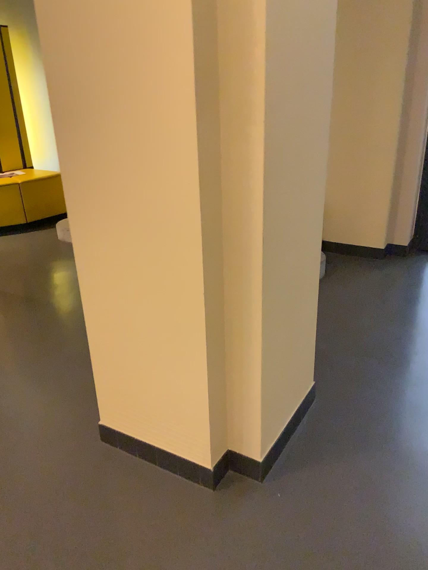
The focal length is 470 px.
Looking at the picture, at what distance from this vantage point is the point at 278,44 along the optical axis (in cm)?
129

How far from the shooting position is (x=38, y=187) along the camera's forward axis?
4.85 metres

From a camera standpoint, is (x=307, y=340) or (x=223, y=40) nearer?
(x=223, y=40)

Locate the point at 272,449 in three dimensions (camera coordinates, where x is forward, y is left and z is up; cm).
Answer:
(185, -23, -67)

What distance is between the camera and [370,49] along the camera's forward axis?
3279 mm

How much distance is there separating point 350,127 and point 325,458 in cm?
253

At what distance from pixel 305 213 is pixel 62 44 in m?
0.95

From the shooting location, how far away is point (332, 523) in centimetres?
160

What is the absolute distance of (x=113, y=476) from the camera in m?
1.81

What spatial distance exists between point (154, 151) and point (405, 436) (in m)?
1.53

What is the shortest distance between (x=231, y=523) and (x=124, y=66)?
4.84 feet

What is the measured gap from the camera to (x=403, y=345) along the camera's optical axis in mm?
2617

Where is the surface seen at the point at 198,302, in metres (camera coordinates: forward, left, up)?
(1.47, 0.05, -0.07)

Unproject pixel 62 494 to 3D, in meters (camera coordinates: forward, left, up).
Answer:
(1.73, 0.55, -0.79)

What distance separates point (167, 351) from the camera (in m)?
1.60

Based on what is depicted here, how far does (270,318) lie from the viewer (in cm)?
159

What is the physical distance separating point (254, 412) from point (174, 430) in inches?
12.1

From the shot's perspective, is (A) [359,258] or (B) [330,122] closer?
(B) [330,122]

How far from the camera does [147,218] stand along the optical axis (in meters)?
1.44

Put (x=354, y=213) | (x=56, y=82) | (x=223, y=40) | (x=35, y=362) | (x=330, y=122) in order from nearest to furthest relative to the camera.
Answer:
(x=223, y=40) → (x=56, y=82) → (x=35, y=362) → (x=330, y=122) → (x=354, y=213)

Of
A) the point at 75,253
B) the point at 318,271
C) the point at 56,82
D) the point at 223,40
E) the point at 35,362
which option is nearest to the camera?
the point at 223,40

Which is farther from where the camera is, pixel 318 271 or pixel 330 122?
pixel 330 122

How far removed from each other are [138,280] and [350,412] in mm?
1176
